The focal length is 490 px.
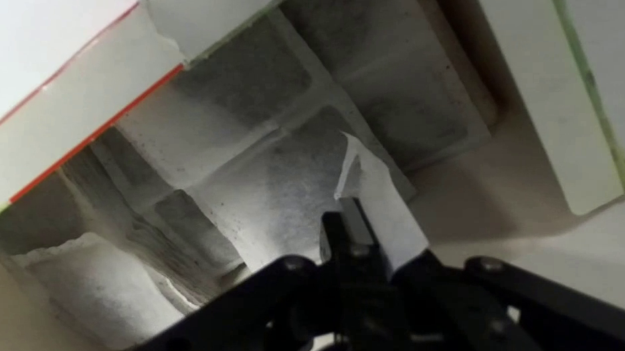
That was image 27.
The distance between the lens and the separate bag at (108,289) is 0.22 m.
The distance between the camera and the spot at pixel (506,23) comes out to 0.13 m.
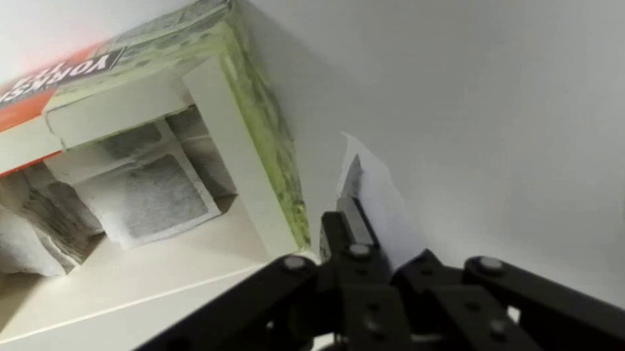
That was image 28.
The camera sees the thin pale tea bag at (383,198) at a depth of 0.16 m.
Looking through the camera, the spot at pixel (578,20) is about 0.36 m away.
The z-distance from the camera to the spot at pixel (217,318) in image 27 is 0.10 m.
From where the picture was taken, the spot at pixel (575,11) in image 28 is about 0.36 m away.
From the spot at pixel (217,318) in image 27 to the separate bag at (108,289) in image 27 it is 0.14 m.
